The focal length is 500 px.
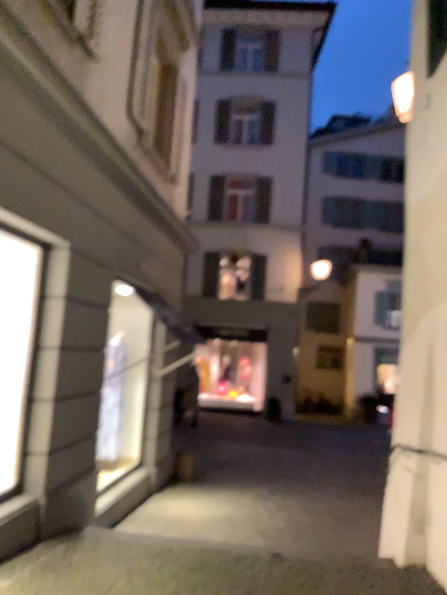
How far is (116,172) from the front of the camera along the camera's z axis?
4.75m

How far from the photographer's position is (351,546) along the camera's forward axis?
13.3 ft

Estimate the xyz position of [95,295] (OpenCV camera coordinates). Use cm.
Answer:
(-114, 4, 452)

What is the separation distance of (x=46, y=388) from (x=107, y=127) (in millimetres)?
2363

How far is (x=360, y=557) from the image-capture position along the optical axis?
383cm

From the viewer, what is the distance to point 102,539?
3.78 meters

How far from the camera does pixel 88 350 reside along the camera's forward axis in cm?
438

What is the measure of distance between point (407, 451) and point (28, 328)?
3258 millimetres

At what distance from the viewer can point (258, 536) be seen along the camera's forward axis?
4.05 metres

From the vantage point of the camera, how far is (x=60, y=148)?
12.0 feet

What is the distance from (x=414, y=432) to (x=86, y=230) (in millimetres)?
3204

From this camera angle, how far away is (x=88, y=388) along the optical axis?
172 inches

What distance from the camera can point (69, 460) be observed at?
164 inches

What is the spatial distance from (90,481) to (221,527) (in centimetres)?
119

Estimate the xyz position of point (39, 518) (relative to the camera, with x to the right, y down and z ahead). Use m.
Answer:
(-1.37, 1.71, 3.79)

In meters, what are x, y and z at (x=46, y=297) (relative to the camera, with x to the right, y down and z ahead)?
(-1.41, 0.05, 4.04)

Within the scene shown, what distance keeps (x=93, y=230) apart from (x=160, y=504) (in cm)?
265

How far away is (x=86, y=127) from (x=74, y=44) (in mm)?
654
